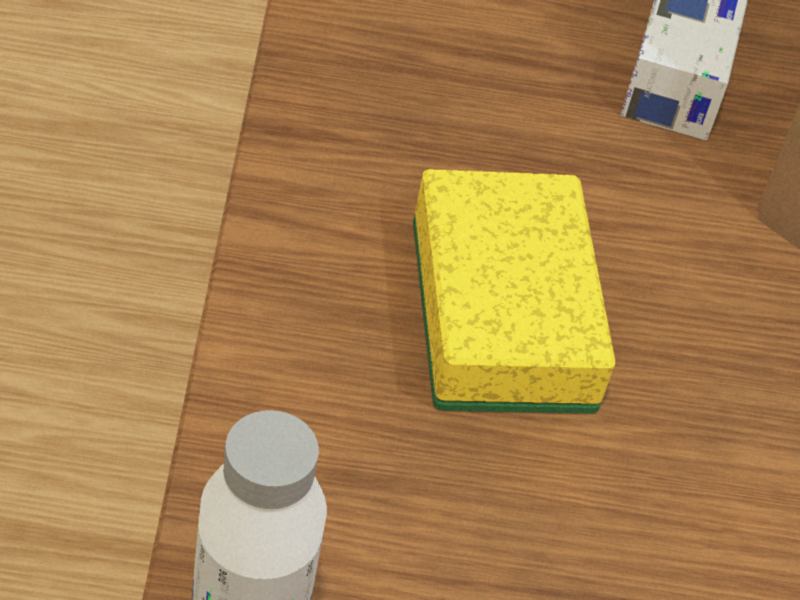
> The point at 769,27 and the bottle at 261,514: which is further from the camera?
The point at 769,27
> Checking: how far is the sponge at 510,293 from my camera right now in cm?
75.5 cm
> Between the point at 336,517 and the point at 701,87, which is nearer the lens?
The point at 336,517
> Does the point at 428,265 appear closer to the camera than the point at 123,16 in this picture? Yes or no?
Yes
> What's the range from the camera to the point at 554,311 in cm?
75.2 cm
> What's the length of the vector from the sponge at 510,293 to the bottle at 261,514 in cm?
19.6 cm
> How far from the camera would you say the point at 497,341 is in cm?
73.7 cm
